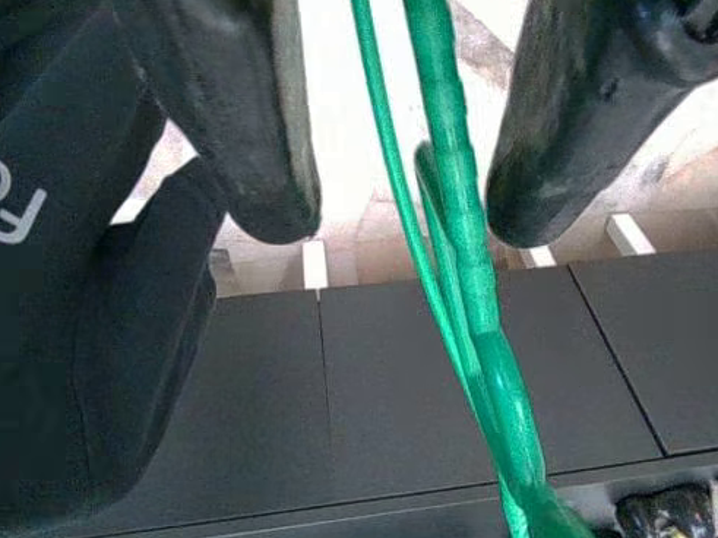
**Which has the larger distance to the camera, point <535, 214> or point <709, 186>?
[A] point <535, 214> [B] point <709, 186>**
[B] point <709, 186>

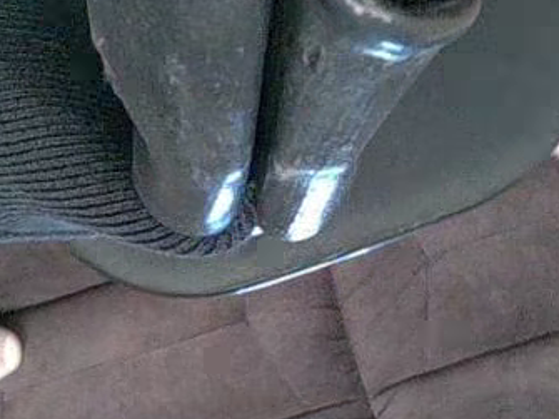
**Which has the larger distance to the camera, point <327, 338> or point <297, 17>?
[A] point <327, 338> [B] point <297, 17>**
[A] point <327, 338>

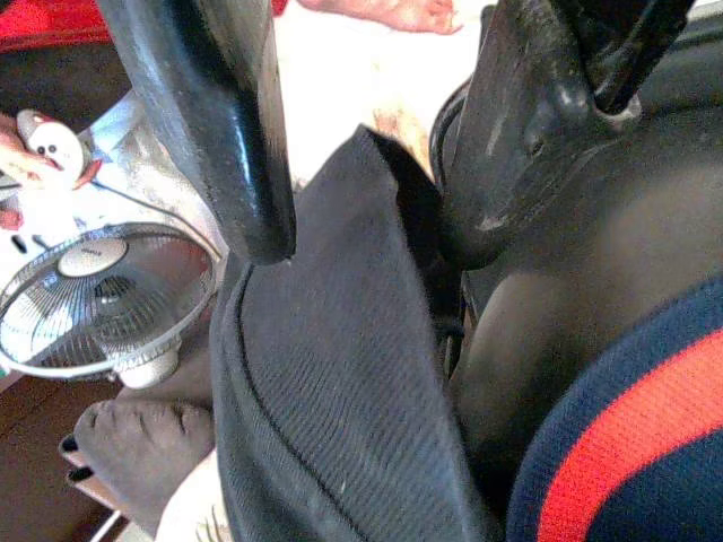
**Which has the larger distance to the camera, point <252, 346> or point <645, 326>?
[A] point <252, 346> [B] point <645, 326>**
[A] point <252, 346>

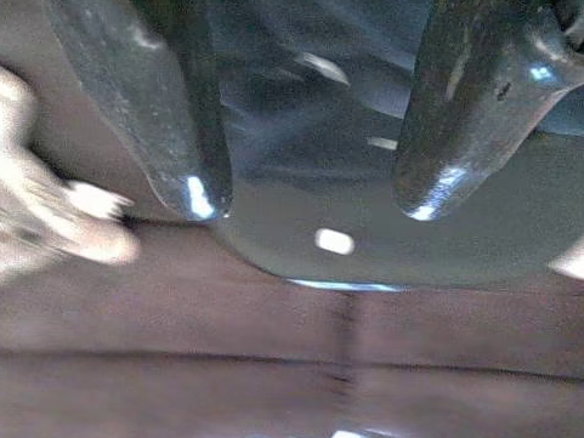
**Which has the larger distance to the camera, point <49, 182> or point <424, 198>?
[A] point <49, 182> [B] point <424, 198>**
[A] point <49, 182>

